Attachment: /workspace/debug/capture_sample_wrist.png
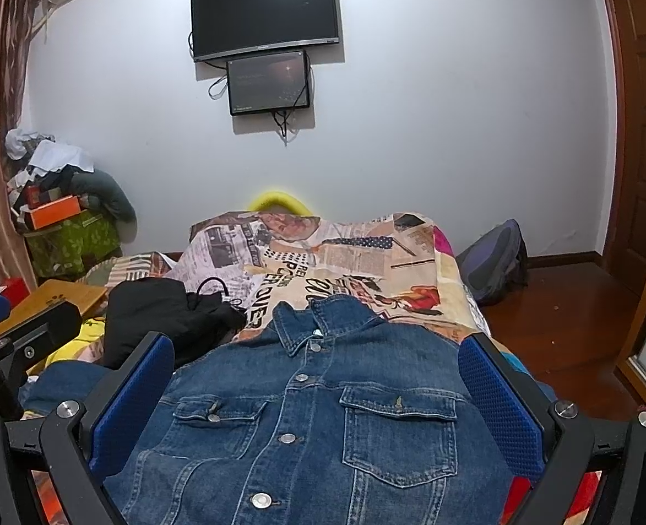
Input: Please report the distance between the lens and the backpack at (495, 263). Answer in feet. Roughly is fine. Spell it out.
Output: five feet
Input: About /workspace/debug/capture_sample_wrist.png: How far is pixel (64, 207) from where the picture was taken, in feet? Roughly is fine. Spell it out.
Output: four feet
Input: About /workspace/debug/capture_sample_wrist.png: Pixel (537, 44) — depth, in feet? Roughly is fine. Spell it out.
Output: four feet
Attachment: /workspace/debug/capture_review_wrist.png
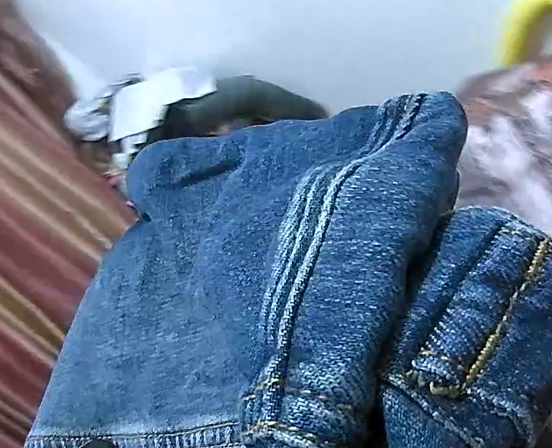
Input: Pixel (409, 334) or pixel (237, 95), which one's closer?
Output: pixel (409, 334)
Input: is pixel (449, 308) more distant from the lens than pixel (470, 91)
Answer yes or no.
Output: no
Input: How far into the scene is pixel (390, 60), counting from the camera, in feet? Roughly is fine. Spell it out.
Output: five feet
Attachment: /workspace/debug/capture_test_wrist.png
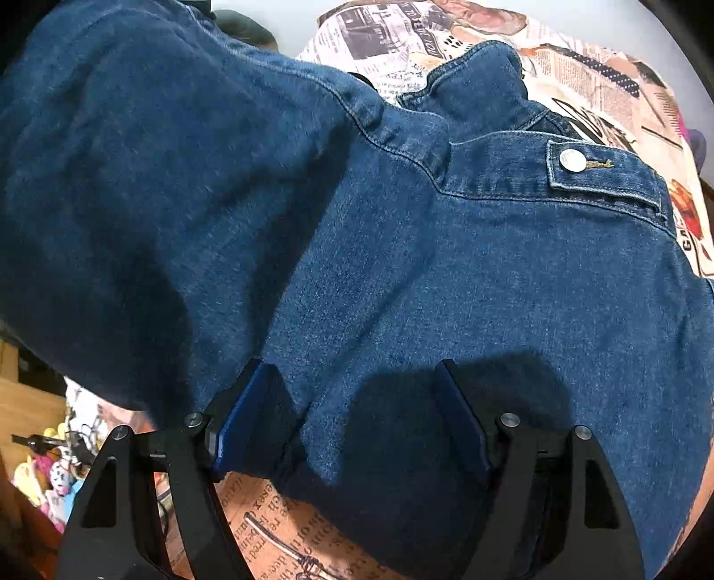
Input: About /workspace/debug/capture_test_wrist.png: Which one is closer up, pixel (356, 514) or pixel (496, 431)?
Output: pixel (496, 431)
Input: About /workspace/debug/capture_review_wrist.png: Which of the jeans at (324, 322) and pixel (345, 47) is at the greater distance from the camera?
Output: pixel (345, 47)
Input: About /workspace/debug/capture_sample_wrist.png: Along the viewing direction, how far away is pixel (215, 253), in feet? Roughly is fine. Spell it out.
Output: three feet
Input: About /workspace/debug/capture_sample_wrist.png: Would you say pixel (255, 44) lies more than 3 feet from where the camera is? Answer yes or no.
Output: yes
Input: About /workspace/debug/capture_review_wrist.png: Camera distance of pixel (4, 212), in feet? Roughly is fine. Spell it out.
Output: five feet
